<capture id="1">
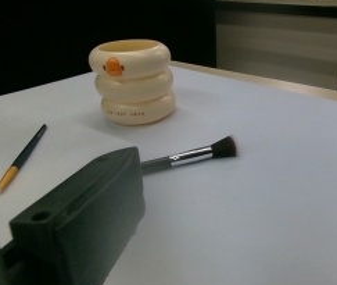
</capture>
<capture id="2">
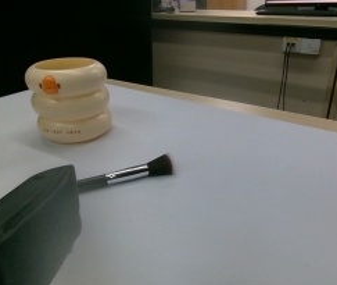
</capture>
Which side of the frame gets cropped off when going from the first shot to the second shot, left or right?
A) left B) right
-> A
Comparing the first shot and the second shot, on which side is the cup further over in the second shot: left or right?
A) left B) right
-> A
